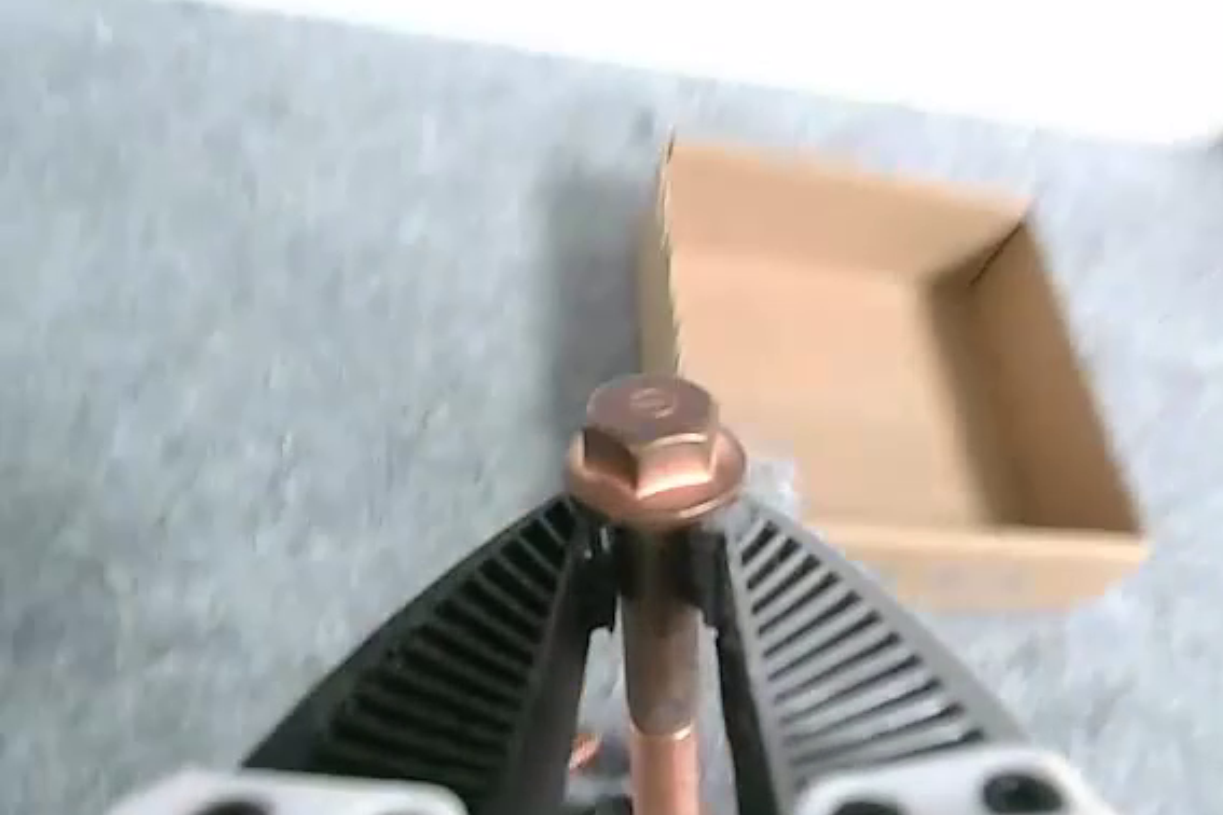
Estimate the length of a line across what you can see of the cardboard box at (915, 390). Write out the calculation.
Physical span ≈ 16.4 cm
Opposite edges: (643, 338), (1100, 427)
Apparent span = √((1100 - 643)² + (427 - 338)²) = 466 px
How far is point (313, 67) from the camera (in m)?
0.388
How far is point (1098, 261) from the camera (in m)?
0.465
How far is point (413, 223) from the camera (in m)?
0.357
